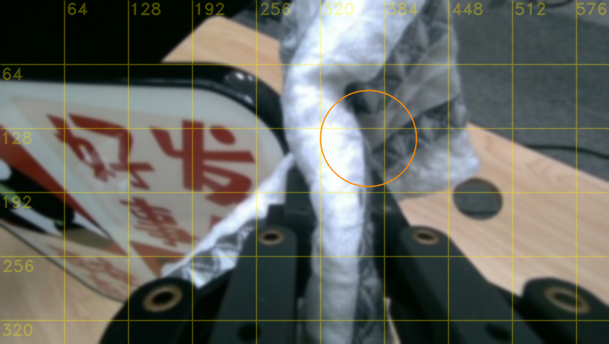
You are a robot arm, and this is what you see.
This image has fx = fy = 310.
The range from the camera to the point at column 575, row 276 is 29.0 cm.
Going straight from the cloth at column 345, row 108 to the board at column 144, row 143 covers 10.8 cm.
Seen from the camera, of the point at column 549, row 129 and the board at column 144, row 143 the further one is the point at column 549, row 129.
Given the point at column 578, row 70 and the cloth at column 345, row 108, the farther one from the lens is the point at column 578, row 70.
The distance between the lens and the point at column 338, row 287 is 7.0 cm.
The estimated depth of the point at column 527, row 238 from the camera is 31.3 cm.
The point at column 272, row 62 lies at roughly 50.2 cm from the camera.
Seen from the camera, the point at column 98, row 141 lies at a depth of 15.1 cm.
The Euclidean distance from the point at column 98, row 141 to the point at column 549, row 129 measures 126.6 cm.
